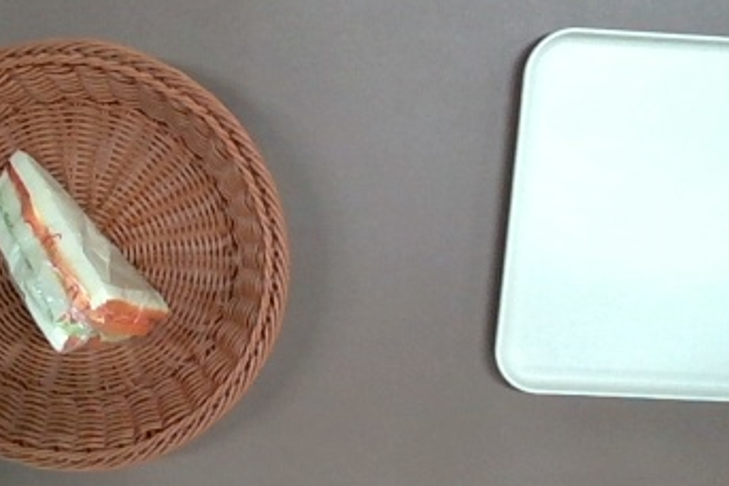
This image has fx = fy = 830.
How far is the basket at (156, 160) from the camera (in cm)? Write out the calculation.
Physical span ≈ 29.1 cm
Edges: (71, 41), (71, 467)
Span in the image = 467 - 41 = 426 px
Distance from the camera = focal length · physical span / span in the image = 830 · 29.1 / 426 = 56.7 cm
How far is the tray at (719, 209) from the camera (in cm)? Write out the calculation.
Physical span ≈ 26.5 cm
Edges: (710, 398), (726, 39)
Span in the image = √((726 - 710)² + (398 - 39)²) = 359 px
Distance from the camera = focal length · physical span / span in the image = 830 · 26.5 / 359 = 61.3 cm
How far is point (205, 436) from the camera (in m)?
0.63
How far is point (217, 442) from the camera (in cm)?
63.3
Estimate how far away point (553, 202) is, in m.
0.60
